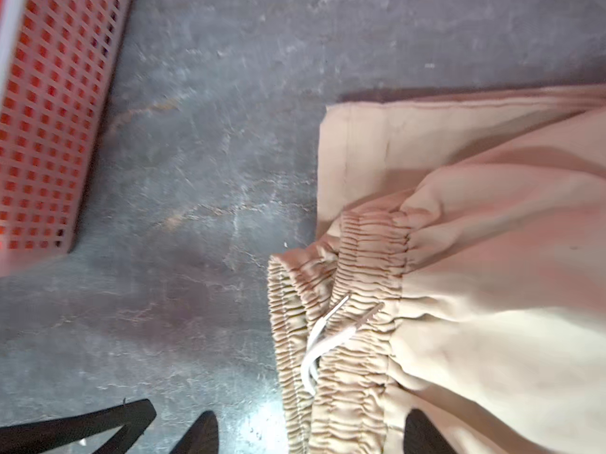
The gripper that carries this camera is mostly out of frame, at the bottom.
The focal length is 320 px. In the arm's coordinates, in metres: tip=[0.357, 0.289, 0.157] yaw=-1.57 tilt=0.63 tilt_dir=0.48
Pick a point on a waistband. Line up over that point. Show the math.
Waistband: pixel (342, 365)
Going straight down, the gripper lands at: (354, 357)
Offset right in the picture ≈ -0.007 m
Offset up in the picture ≈ -0.004 m
Picture right, in the arm's axes = (cos(yaw), sin(yaw)) = (cos(-1.57), sin(-1.57)) = (0.001, -1.000)
Picture up, in the arm's axes = (-sin(yaw), cos(yaw)) = (1.000, 0.001)
Move = offset right × picture right + offset up × picture up = -0.007 × (0.001, -1.000) + (-0.004) × (1.000, 0.001) = (-0.004, 0.007) m
Target = tip + move = (0.357, 0.289) + (-0.004, 0.007) = (0.353, 0.296) m
Distance to move = √((-0.004)² + 0.007²) = 0.008 m
Lined up already (within 0.02 m)? 0.008 < 0.02, so yes
